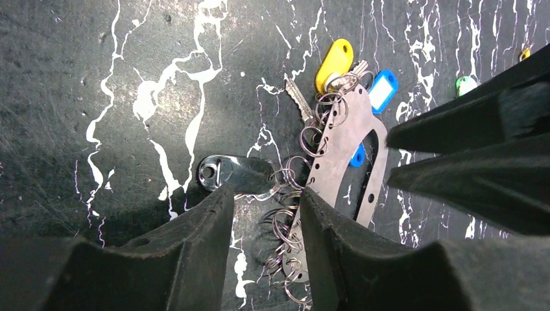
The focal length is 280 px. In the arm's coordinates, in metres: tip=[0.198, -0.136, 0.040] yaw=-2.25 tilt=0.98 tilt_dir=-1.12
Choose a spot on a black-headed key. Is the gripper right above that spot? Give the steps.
Black-headed key: at (234, 173)
Where the gripper would land: (242, 186)
Gap right in the image ≈ -0.006 m
Gap up in the image ≈ 0.007 m
Image right, in the arm's axes = (cos(yaw), sin(yaw)) = (cos(-2.25), sin(-2.25)) = (-0.628, -0.778)
Image up, in the arm's axes = (-sin(yaw), cos(yaw)) = (0.778, -0.628)
Move = gap right · image right + gap up · image up = -0.006 · (-0.628, -0.778) + 0.007 · (0.778, -0.628) = (0.009, 0.000) m
Target = tip + move = (0.198, -0.136) + (0.009, 0.000) = (0.207, -0.136) m
Distance to move = √(0.009² + 0.000²) = 0.009 m
Lined up (within 0.02 m)? 0.009 < 0.02, so yes
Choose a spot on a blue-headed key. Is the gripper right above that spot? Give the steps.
Blue-headed key: at (383, 91)
Where the gripper would land: (242, 186)
Gap right in the image ≈ 0.131 m
Gap up in the image ≈ 0.072 m
Image right, in the arm's axes = (cos(yaw), sin(yaw)) = (cos(-2.25), sin(-2.25)) = (-0.628, -0.778)
Image up, in the arm's axes = (-sin(yaw), cos(yaw)) = (0.778, -0.628)
Move = gap right · image right + gap up · image up = 0.131 · (-0.628, -0.778) + 0.072 · (0.778, -0.628) = (-0.026, -0.147) m
Target = tip + move = (0.198, -0.136) + (-0.026, -0.147) = (0.172, -0.283) m
Distance to move = √((-0.026)² + (-0.147)²) = 0.149 m
Lined up (within 0.02 m)? 0.149 ≥ 0.02, so no
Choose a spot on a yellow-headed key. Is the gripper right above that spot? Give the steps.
Yellow-headed key: at (334, 57)
Where the gripper would land: (242, 186)
Gap right in the image ≈ 0.074 m
Gap up in the image ≈ 0.090 m
Image right, in the arm's axes = (cos(yaw), sin(yaw)) = (cos(-2.25), sin(-2.25)) = (-0.628, -0.778)
Image up, in the arm's axes = (-sin(yaw), cos(yaw)) = (0.778, -0.628)
Move = gap right · image right + gap up · image up = 0.074 · (-0.628, -0.778) + 0.090 · (0.778, -0.628) = (0.024, -0.114) m
Target = tip + move = (0.198, -0.136) + (0.024, -0.114) = (0.222, -0.250) m
Distance to move = √(0.024² + (-0.114)²) = 0.116 m
Lined up (within 0.02 m)? 0.116 ≥ 0.02, so no
